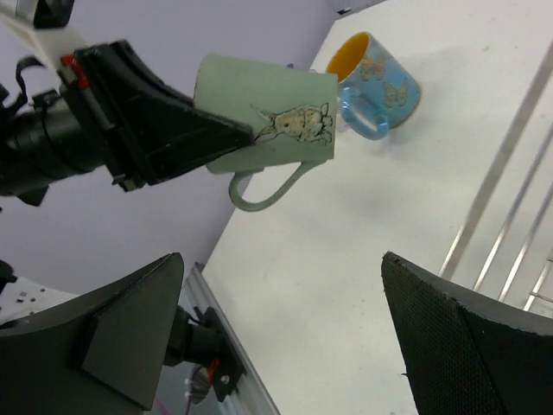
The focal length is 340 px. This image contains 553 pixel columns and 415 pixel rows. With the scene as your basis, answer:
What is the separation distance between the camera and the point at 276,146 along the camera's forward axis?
0.265 m

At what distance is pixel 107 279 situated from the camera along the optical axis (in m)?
0.783

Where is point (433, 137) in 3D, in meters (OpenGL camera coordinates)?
(0.190, 0.096, -0.429)

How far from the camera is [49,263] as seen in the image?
72.0 cm

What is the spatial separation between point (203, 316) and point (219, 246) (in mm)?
174

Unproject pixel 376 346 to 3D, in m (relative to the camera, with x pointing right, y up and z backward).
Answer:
(0.102, -0.147, -0.373)

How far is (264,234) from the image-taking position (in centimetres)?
66.5

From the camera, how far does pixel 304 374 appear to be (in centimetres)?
43.9

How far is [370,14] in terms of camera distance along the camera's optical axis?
0.692 metres

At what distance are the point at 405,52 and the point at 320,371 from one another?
497 mm

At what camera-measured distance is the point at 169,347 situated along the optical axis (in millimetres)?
536

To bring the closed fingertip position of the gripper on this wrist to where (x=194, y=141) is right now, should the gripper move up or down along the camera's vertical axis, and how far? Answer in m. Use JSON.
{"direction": "up", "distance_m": 0.068}

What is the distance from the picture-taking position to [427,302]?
0.330ft

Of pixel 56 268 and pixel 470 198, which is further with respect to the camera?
pixel 56 268

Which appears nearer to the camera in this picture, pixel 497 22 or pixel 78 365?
pixel 78 365

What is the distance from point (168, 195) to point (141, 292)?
2.382ft

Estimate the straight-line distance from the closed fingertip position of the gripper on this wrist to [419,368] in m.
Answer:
0.069

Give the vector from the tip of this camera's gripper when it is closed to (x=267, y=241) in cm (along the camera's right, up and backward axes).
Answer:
(-2.9, -3.7, -49.7)

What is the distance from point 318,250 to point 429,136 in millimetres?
221

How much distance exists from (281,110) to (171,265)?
162 millimetres

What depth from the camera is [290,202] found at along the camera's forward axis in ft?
2.082

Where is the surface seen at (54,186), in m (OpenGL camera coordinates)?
(-0.468, 0.054, -0.685)

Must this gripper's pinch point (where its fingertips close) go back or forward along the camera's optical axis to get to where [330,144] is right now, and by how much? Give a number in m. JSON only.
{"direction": "forward", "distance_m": 0.121}

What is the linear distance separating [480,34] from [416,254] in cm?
30.3

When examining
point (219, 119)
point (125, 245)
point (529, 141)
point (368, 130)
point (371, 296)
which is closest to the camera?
point (219, 119)

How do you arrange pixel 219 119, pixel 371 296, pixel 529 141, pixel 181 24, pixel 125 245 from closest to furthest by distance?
pixel 219 119, pixel 529 141, pixel 371 296, pixel 181 24, pixel 125 245
